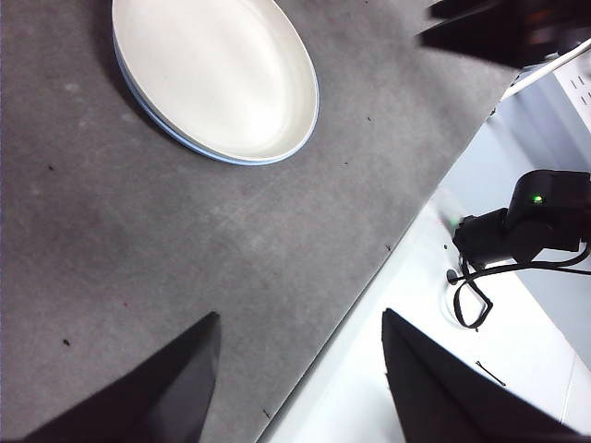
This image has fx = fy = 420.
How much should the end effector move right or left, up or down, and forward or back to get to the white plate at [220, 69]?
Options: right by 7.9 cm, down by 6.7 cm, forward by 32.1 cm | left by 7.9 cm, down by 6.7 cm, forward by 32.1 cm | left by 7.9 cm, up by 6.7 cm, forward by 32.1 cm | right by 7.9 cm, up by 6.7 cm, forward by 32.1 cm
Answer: left by 7.9 cm, up by 6.7 cm, forward by 32.1 cm
